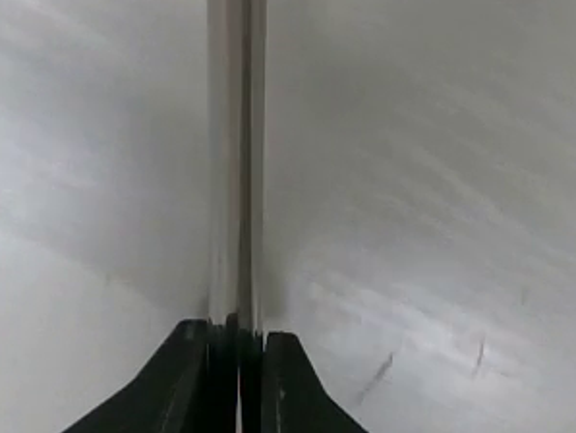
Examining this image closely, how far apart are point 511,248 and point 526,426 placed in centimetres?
4.9

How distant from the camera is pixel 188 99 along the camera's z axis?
0.13 metres

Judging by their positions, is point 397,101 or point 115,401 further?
point 397,101

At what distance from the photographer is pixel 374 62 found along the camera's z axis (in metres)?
0.13

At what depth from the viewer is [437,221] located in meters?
0.14

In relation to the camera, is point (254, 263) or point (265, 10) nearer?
point (265, 10)

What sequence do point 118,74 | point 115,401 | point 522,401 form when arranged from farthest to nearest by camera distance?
1. point 522,401
2. point 118,74
3. point 115,401

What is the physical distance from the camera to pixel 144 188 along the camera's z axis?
5.27 inches

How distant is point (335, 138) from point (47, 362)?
74 millimetres

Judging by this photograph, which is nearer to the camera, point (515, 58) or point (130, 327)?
point (515, 58)

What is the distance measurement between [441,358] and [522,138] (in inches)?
1.98

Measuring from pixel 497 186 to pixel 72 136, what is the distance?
76 mm

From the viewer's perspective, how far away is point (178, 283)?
144mm

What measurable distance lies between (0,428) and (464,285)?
0.336 ft

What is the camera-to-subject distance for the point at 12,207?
0.439 ft

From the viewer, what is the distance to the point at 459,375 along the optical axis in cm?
16.1

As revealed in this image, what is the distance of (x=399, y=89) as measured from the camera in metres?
0.13

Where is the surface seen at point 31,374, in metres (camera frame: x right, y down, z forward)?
(-0.053, 0.032, 0.153)

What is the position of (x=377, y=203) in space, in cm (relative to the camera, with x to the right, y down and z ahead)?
(1.6, -0.2, 13.9)

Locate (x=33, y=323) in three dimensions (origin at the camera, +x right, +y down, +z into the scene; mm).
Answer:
(-50, 21, 147)

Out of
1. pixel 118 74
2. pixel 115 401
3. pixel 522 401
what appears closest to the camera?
pixel 115 401

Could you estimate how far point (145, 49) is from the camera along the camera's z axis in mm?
122
